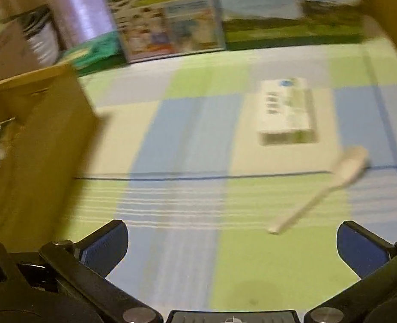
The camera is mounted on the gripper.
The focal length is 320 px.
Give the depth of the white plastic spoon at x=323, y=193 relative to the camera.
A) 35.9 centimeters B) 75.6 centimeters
A
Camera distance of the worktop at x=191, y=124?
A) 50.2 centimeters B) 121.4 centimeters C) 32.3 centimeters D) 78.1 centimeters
A
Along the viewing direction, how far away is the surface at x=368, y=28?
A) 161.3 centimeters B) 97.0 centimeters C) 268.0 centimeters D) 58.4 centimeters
D
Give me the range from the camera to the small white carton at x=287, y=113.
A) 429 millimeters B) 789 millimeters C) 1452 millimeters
A
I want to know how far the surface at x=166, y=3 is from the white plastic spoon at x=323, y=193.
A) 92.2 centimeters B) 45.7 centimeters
B
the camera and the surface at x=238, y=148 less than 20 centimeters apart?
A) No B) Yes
A
